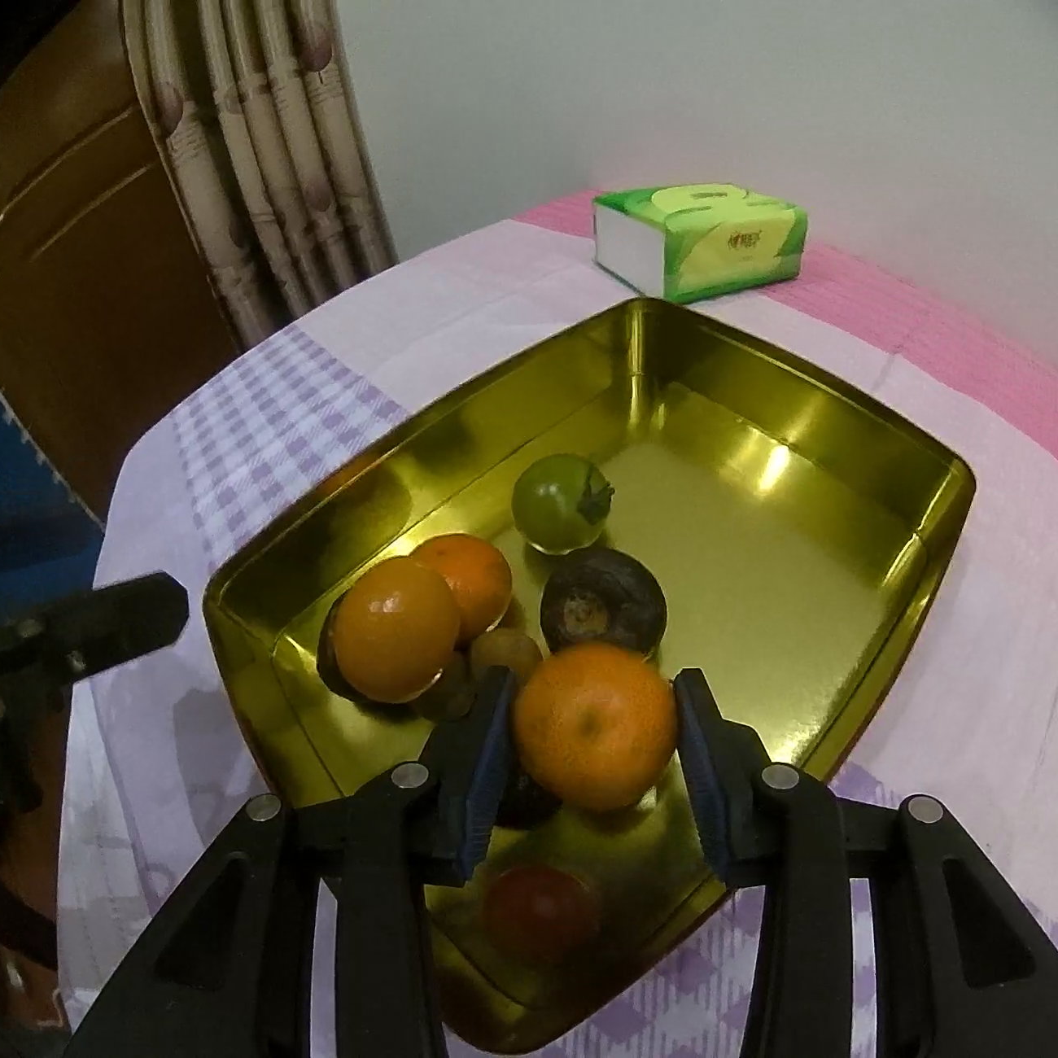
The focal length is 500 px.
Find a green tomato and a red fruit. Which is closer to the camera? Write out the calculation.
Green tomato: pixel (561, 499), depth ~ 17.2 cm
Red fruit: pixel (542, 913), depth ~ 10.1 cm
Compare the depths: 10.1 < 17.2
Answer: red fruit
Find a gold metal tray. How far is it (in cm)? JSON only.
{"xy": [851, 431], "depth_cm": 18.2}
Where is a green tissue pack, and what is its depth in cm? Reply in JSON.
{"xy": [698, 236], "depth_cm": 26.5}
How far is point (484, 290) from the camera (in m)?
0.339
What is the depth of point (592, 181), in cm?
50.4
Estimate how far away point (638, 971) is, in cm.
7.6
